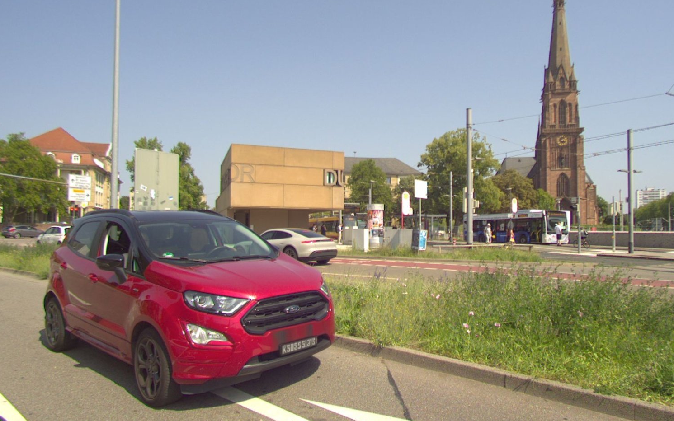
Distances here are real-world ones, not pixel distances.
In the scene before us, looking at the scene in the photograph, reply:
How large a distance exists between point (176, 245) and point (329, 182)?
32034 mm

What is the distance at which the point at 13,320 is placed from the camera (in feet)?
24.1

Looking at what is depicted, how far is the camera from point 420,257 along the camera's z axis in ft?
62.3

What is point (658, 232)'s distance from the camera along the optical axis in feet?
119

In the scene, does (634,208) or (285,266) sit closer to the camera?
(285,266)

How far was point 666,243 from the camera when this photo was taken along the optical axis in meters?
35.4

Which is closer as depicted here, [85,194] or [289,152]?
[289,152]

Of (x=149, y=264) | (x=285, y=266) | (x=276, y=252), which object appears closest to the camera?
(x=149, y=264)

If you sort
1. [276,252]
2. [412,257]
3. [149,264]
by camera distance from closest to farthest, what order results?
[149,264]
[276,252]
[412,257]

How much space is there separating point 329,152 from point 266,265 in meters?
33.6

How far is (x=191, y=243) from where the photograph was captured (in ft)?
18.1

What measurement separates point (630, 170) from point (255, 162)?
84.1ft

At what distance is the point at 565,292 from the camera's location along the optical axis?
595 centimetres

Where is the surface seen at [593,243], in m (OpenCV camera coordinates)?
(25.04, 3.11, 42.41)

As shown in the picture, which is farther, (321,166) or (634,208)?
(321,166)

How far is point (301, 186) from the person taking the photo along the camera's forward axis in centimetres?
3655

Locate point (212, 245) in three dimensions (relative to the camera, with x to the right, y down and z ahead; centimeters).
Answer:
(-158, 44, 585)

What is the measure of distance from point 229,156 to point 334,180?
853 cm

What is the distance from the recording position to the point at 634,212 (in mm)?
25138

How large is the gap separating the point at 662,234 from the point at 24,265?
42435mm

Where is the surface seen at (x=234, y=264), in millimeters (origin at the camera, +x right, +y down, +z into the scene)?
(-935, 480, 4210)

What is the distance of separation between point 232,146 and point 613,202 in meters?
27.0

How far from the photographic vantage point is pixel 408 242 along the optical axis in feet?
69.4
